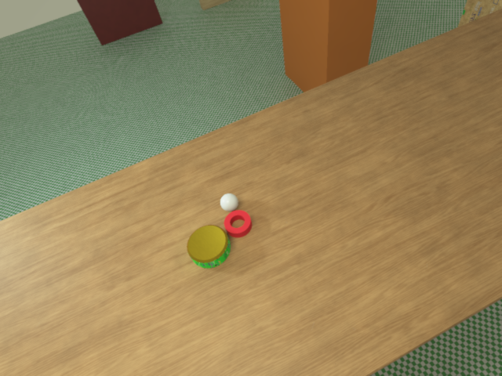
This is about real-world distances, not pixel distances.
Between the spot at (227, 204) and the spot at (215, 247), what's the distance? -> About 10.5 centimetres
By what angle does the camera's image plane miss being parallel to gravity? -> About 51 degrees
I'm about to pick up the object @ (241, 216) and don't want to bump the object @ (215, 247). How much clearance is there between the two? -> About 0.7 centimetres
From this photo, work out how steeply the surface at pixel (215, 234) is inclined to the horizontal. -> About 0 degrees
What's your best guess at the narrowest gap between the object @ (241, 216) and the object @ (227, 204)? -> About 0.6 centimetres
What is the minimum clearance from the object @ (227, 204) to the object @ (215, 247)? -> About 4.8 centimetres
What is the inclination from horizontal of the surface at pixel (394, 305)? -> About 0 degrees
